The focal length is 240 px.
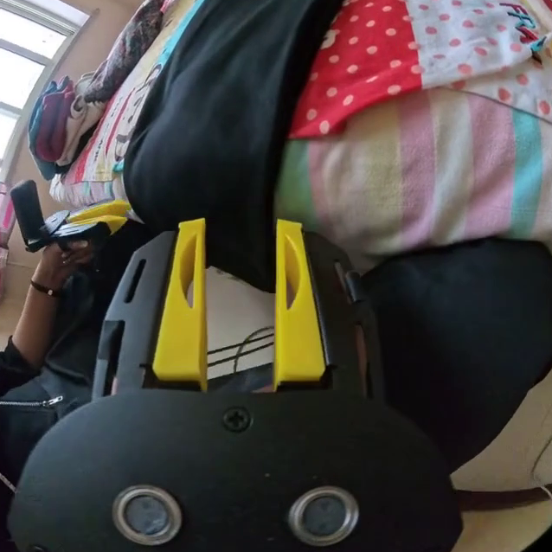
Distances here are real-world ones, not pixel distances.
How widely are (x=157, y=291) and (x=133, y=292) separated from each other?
11mm

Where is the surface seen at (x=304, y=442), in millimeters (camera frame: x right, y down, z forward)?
(7, 37, 48)

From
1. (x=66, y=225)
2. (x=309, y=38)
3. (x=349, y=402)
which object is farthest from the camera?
(x=66, y=225)

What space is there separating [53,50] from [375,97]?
87.47 inches

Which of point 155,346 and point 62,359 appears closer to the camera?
point 155,346

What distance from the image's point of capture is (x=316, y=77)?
126mm

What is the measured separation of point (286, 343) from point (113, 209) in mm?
340

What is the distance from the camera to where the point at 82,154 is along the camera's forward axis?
467 mm

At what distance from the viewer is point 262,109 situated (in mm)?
143

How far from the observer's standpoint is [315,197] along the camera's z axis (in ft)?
0.52

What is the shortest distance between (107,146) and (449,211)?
1.672 ft

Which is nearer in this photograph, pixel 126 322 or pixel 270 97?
pixel 126 322

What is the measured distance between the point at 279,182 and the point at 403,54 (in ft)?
0.40

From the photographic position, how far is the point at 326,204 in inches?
6.16

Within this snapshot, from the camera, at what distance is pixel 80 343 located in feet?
1.08

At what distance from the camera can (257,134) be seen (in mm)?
150

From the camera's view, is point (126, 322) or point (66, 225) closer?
point (126, 322)

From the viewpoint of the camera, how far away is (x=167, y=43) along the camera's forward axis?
0.29 metres

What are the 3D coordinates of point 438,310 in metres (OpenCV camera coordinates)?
(0.101, 0.025, 0.135)

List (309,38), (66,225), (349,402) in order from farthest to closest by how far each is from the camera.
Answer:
(66,225) > (309,38) > (349,402)

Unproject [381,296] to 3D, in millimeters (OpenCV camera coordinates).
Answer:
(76, 16, 170)

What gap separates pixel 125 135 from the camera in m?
0.29

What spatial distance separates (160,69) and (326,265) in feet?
1.43
